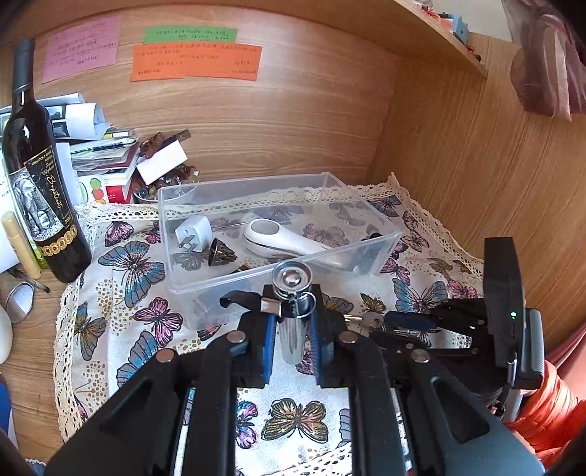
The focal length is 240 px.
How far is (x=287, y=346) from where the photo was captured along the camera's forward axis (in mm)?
114

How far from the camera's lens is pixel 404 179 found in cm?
46.2

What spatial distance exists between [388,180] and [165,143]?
17.72 inches

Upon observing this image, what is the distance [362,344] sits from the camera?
0.075m

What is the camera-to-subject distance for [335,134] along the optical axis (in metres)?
0.456

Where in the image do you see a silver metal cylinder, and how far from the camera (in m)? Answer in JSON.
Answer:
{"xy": [292, 314], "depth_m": 0.107}

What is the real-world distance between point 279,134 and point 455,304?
15.45 inches

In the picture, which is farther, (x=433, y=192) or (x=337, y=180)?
(x=433, y=192)

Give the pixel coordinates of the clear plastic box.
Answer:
(255, 282)

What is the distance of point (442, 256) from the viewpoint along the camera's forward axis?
37.8 centimetres

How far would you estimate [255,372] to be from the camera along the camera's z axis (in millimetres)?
68

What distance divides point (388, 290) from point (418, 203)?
23.4 cm

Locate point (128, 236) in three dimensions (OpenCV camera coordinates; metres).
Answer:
(-0.222, -0.001, 0.261)

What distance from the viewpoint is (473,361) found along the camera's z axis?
0.407ft

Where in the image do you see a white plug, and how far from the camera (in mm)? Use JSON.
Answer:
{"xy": [193, 232], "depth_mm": 259}

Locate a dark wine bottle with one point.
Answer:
(37, 184)

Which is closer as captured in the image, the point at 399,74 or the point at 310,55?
the point at 310,55

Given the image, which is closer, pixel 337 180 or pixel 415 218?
pixel 337 180

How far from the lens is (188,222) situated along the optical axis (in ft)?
0.874

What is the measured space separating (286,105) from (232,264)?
29.7 cm

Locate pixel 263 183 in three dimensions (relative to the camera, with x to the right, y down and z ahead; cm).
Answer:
(-4.3, -7.8, 33.0)
